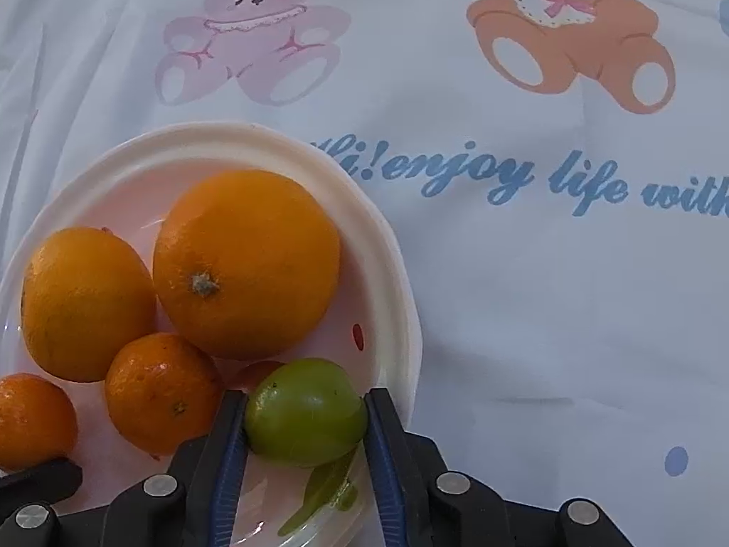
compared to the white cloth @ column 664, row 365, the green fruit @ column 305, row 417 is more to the left in this shot.
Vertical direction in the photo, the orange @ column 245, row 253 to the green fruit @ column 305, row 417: down.
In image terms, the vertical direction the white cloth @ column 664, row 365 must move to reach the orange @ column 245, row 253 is up.
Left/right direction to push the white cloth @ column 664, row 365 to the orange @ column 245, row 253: left.
